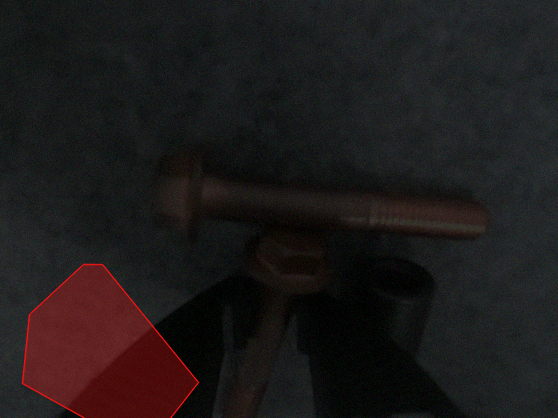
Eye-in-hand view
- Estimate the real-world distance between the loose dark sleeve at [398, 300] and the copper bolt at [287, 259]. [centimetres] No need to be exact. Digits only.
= 3
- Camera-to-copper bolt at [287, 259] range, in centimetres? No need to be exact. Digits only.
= 9
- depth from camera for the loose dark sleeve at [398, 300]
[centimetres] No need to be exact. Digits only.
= 10
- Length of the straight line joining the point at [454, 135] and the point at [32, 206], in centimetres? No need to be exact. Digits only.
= 10
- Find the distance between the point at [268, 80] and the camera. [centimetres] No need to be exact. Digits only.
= 10
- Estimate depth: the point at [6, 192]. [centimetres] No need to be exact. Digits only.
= 11
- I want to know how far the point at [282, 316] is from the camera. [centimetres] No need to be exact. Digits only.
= 11
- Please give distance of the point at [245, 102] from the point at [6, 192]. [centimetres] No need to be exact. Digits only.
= 6
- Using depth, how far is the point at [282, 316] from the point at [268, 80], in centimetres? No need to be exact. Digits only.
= 5
